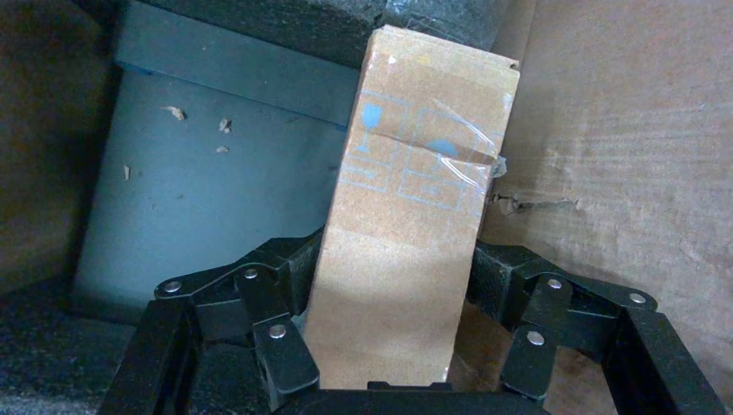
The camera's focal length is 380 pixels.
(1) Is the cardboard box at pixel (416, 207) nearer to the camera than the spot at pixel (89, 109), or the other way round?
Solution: Looking at the spot at pixel (89, 109) and the cardboard box at pixel (416, 207), what sits nearer the lens is the cardboard box at pixel (416, 207).
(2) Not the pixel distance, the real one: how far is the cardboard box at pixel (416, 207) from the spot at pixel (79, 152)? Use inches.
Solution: The distance of the cardboard box at pixel (416, 207) from the spot at pixel (79, 152) is about 10.1 in.
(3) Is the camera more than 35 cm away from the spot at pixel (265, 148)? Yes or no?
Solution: no
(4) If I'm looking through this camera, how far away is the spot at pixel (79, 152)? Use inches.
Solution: The spot at pixel (79, 152) is at a depth of 10.2 in.
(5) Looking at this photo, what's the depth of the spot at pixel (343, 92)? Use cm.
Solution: From the lens, the spot at pixel (343, 92) is about 27.3 cm away.
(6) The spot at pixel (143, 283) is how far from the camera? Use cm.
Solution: The range from the camera to the spot at pixel (143, 283) is 27.9 cm.
